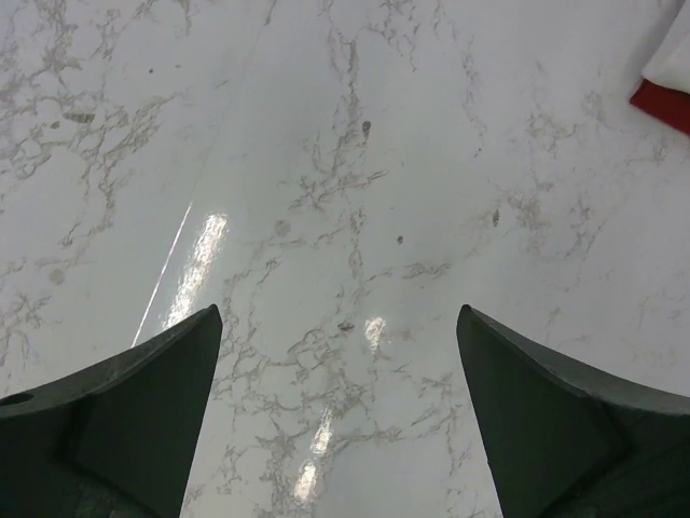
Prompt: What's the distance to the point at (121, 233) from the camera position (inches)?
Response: It's 13.7 in away.

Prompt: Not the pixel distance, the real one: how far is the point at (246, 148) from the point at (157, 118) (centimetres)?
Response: Around 7.8 cm, point to point.

